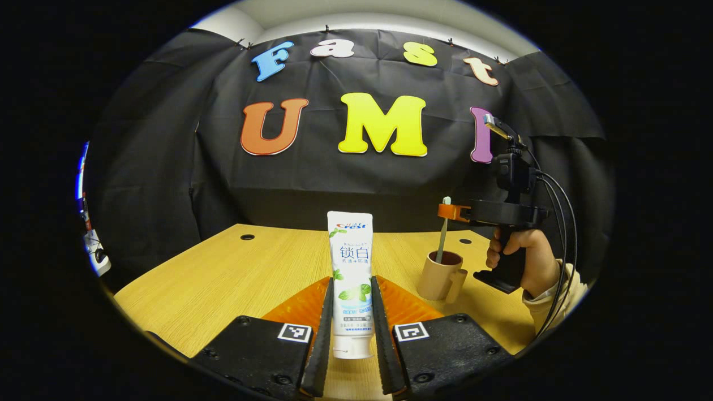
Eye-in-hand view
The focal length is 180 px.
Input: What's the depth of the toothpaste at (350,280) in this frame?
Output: Approximately 11.8 centimeters.
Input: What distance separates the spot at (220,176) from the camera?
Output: Somewhere near 55.5 centimeters.
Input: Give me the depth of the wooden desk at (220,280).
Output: It's about 27.1 centimeters away.
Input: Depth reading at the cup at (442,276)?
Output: Roughly 28.4 centimeters from the viewpoint.
